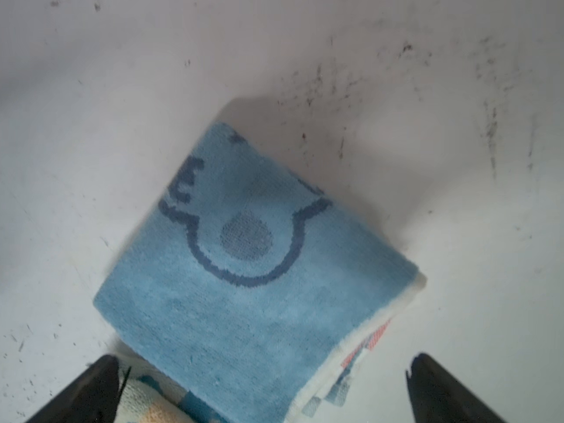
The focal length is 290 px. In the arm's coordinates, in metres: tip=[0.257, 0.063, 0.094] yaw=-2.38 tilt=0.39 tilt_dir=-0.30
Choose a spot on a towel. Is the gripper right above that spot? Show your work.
Towel: pixel (254, 283)
Spot straight below the gripper: (289, 291)
Offset right in the image ≈ -0.019 m
Offset up in the image ≈ 0.002 m
Image right, in the arm's axes = (cos(yaw), sin(yaw)) = (cos(-2.38), sin(-2.38)) = (-0.724, -0.690)
Image up, in the arm's axes = (-sin(yaw), cos(yaw)) = (0.690, -0.724)
Move = offset right × image right + offset up × image up = -0.019 × (-0.724, -0.690) + 0.002 × (0.690, -0.724) = (0.015, 0.012) m
Goal = tip + move = (0.257, 0.063) + (0.015, 0.012) = (0.272, 0.075) m
Length of the move = √(0.015² + 0.012²) = 0.019 m
Lined up (within 0.02 m)? 0.019 < 0.02, so yes
